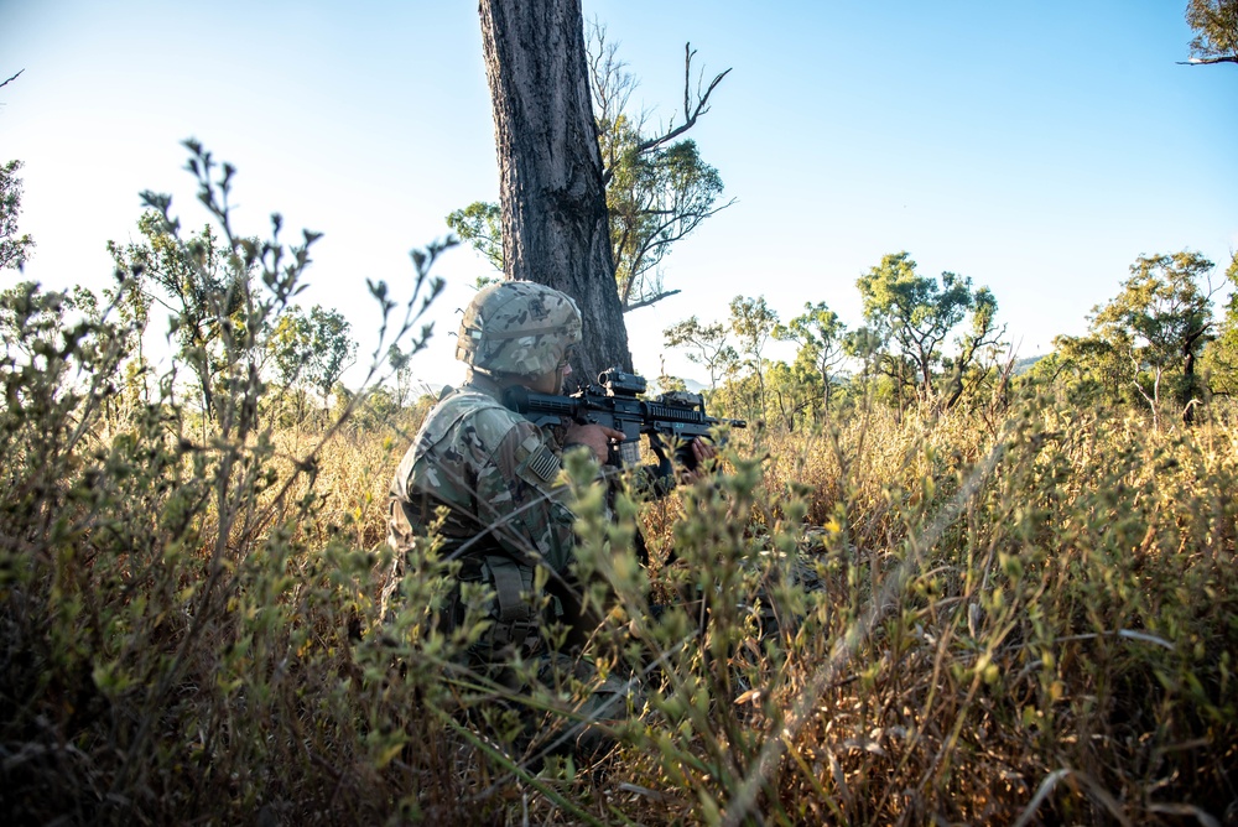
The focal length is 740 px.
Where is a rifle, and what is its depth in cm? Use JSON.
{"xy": [627, 415], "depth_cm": 182.0}
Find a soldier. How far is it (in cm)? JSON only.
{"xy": [505, 482], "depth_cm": 142.7}
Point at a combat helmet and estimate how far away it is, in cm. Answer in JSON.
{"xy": [518, 329], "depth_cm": 163.5}
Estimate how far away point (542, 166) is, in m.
2.110
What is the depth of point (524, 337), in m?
1.640
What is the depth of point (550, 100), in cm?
211.7
